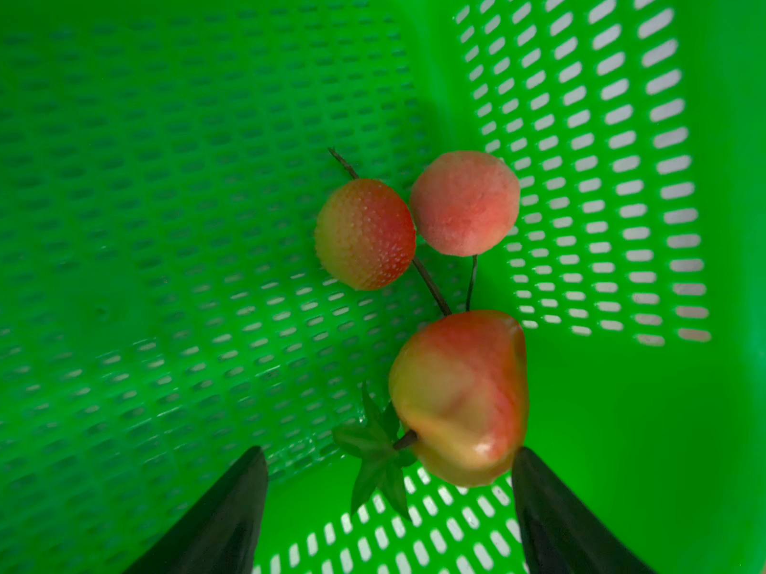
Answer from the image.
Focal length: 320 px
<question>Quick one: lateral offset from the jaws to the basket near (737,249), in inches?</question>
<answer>About 3.8 inches right, I think.</answer>
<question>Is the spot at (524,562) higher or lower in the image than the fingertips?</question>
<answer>The spot at (524,562) is lower in the image.</answer>
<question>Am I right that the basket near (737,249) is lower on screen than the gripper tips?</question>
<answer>No.</answer>
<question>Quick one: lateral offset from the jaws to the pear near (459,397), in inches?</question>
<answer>About 0.9 inches right, I think.</answer>
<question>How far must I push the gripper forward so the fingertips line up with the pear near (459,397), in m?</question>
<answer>That'd be 0.017 meters.</answer>
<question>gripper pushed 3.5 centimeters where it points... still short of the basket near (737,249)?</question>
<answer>No.</answer>
